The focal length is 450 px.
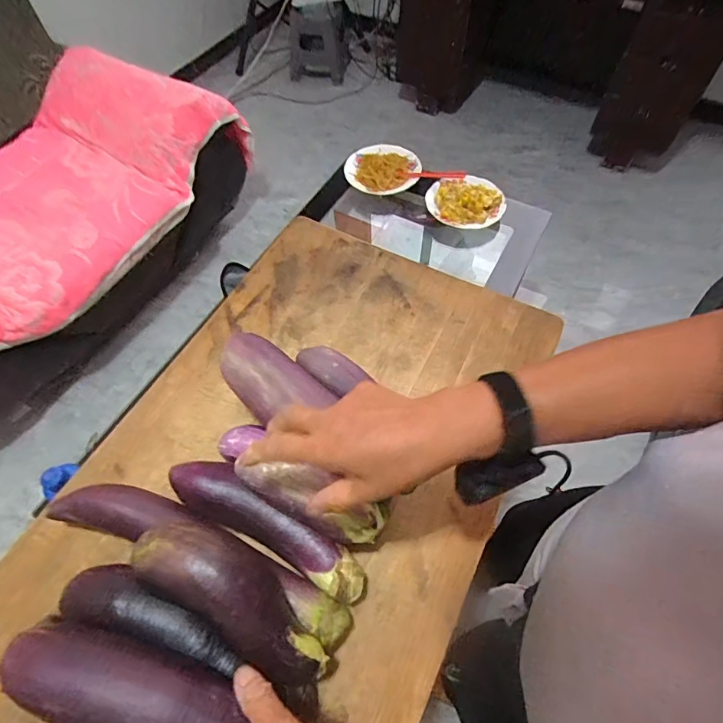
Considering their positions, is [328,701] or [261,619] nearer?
[261,619]

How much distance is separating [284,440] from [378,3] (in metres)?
2.360

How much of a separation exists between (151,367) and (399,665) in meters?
1.306

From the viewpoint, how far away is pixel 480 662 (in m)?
0.821

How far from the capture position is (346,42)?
214.0cm

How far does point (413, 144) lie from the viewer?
6.997 ft

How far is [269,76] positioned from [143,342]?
1664 mm

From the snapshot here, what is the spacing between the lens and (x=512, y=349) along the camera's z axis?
570mm

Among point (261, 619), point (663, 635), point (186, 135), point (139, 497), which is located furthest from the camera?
point (186, 135)

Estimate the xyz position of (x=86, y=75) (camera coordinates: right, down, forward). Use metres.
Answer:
(-0.867, -0.902, 1.408)

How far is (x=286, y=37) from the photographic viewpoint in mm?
2203

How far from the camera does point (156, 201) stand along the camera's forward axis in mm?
1304

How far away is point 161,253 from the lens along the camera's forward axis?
149.8 centimetres

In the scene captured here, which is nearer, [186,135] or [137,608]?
[137,608]

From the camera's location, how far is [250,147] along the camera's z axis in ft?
5.177

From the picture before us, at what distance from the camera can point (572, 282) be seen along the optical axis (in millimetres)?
1600

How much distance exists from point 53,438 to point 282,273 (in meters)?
1.149

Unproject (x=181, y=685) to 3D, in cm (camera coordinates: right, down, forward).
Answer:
(-13.3, 23.9, 33.0)

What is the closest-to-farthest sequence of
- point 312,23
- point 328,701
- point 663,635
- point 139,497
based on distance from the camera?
point 663,635
point 328,701
point 139,497
point 312,23

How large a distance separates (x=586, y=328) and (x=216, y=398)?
4.217ft

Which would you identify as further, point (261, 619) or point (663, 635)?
point (261, 619)

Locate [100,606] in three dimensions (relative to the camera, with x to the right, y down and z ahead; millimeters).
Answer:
(-230, 216, 395)

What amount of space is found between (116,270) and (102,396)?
41.0 centimetres
